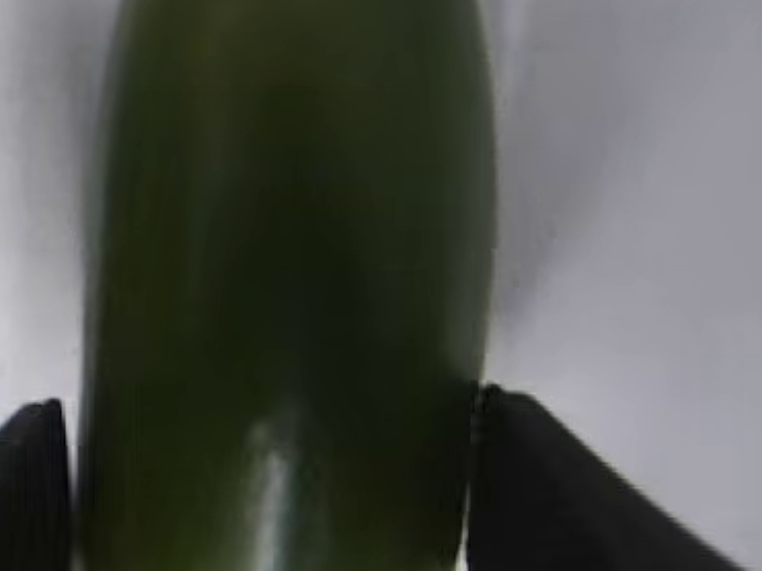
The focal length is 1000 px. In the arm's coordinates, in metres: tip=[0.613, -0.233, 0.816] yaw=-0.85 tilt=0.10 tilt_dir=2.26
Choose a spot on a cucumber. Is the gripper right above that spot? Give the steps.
Cucumber: at (284, 302)
Where the gripper would land: (268, 455)
Gap right in the picture ≈ 0.002 m
Gap up in the picture ≈ 0.027 m
Picture right, in the arm's axes = (cos(yaw), sin(yaw)) = (cos(-0.85), sin(-0.85)) = (0.660, -0.751)
Picture up, in the arm's axes = (-sin(yaw), cos(yaw)) = (0.751, 0.660)
Move = gap right · picture right + gap up · picture up = 0.002 · (0.660, -0.751) + 0.027 · (0.751, 0.660) = (0.022, 0.016) m
Target = tip + move = (0.613, -0.233) + (0.022, 0.016) = (0.635, -0.217) m
Distance to move = √(0.022² + 0.016²) = 0.027 m
Lined up (within 0.02 m)? 0.027 ≥ 0.02, so no
